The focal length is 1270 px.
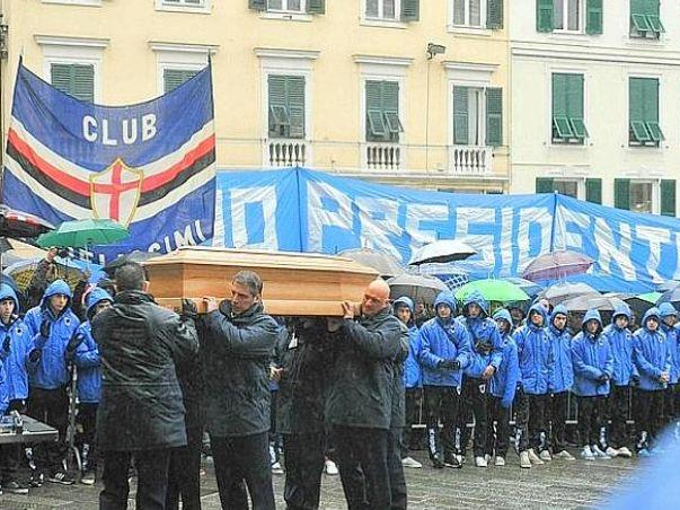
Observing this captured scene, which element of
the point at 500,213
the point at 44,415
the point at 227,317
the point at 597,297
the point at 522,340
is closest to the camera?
the point at 227,317

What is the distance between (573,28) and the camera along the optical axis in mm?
37174

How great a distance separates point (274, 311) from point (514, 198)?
14.5 m

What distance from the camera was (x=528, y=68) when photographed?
36.3 meters

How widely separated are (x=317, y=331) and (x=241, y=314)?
1008mm

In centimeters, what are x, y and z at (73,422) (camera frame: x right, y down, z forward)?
(-264, 166, 1259)

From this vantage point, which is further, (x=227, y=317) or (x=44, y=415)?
(x=44, y=415)

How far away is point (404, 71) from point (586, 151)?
6227mm

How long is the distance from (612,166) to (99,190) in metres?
25.2

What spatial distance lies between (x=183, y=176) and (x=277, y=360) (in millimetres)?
3437

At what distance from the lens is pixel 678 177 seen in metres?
38.2

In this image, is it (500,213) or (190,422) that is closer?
(190,422)

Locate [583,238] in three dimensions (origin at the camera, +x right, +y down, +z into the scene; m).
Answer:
(4.51, -0.30, 23.44)

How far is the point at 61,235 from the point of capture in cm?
1354

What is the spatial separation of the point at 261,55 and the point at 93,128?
18701 mm

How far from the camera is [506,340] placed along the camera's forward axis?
50.2 feet

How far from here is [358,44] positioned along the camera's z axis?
34341 millimetres

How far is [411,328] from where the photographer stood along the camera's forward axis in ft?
49.9

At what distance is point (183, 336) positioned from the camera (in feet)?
27.9

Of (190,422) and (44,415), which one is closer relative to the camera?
(190,422)

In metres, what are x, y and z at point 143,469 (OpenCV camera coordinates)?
(-1.34, 1.47, 8.67)

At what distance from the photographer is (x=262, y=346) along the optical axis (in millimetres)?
8926

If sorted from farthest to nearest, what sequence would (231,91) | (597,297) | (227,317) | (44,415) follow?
(231,91), (597,297), (44,415), (227,317)
